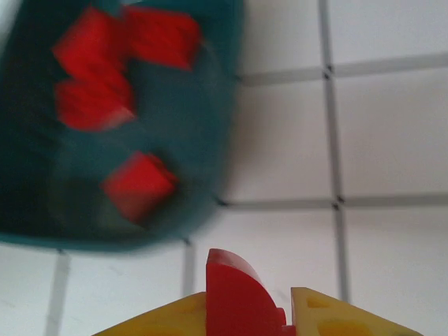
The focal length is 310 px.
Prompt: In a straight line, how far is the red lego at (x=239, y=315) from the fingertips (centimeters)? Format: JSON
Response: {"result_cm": 3.0}

